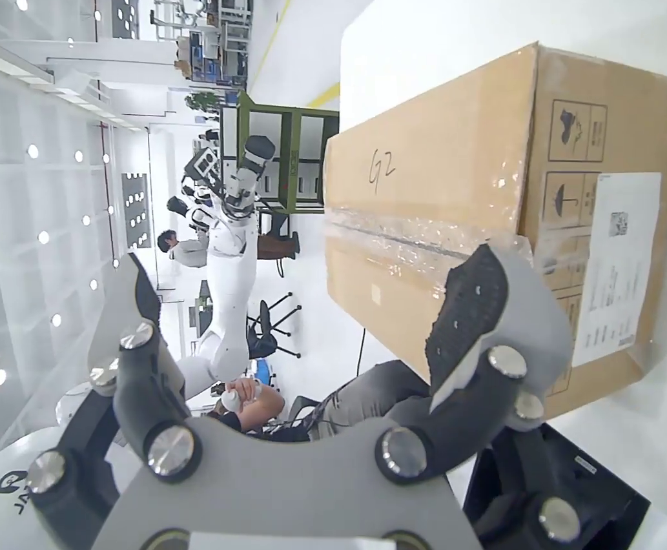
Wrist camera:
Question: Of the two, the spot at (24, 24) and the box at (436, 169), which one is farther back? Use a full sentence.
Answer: Between the spot at (24, 24) and the box at (436, 169), the one lying at greater depth is the spot at (24, 24).

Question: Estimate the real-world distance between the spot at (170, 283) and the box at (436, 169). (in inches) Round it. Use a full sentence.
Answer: The segment joining the spot at (170, 283) and the box at (436, 169) has a length of 266 inches.

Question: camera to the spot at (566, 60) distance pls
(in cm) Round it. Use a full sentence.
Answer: Measured from the camera, the spot at (566, 60) is 15 centimeters away.

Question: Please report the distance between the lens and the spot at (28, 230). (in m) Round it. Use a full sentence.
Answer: The z-distance from the camera to the spot at (28, 230) is 4.03 meters.

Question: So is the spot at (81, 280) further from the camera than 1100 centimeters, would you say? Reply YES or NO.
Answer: NO.

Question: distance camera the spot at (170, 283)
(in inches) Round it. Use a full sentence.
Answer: Relative to the camera, the spot at (170, 283) sits at a depth of 238 inches.

